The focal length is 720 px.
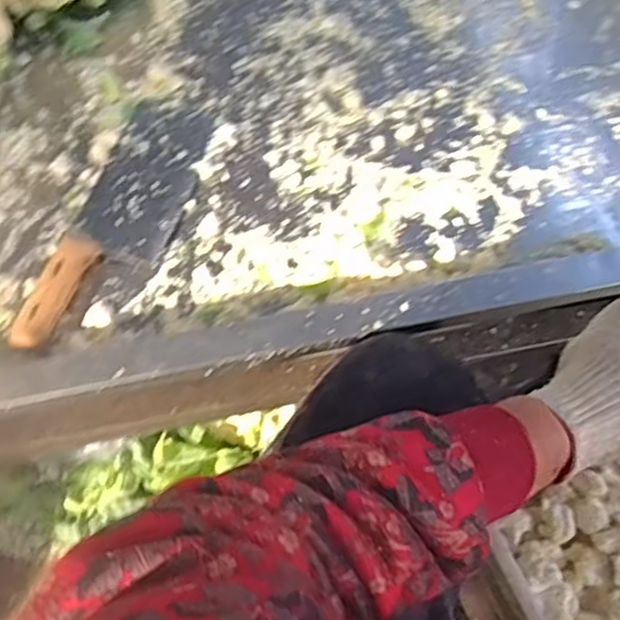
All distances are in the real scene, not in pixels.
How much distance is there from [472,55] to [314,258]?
11.57 inches

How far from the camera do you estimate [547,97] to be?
0.75 m

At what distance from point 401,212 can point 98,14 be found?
0.41 metres

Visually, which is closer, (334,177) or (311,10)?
(334,177)

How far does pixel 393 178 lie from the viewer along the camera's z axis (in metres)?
0.70

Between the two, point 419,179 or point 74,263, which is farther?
point 419,179

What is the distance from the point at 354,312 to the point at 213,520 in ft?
0.93

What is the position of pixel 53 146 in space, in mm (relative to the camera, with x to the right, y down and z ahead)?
(-261, -165, 719)

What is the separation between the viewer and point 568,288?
0.59 meters

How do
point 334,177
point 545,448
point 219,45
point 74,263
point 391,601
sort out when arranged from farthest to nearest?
point 219,45 > point 334,177 > point 74,263 > point 545,448 > point 391,601

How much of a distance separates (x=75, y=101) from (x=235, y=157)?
185 mm

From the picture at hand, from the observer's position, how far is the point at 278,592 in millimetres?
271

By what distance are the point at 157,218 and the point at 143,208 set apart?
0.68 inches

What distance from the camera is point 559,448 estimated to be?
16.78 inches

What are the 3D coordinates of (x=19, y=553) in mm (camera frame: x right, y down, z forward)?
(-380, 319, 911)

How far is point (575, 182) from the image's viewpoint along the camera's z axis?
0.70 meters

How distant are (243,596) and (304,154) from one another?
528 mm

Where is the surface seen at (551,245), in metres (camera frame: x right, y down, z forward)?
(0.217, -0.057, 0.670)

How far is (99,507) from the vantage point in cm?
86.6

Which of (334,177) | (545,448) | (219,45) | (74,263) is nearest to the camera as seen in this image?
(545,448)

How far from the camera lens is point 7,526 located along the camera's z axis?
920 millimetres

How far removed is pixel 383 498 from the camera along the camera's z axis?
0.37 m
